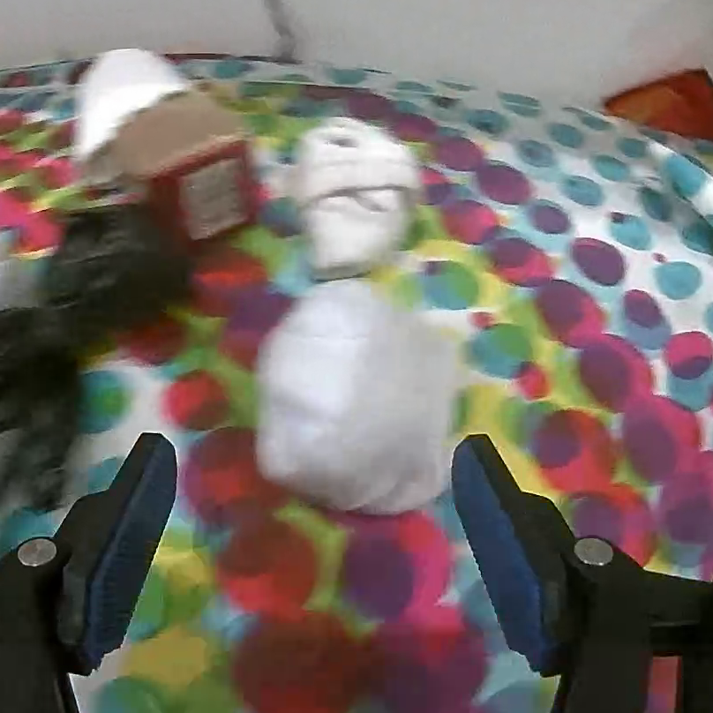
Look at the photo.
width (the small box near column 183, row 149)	4 cm
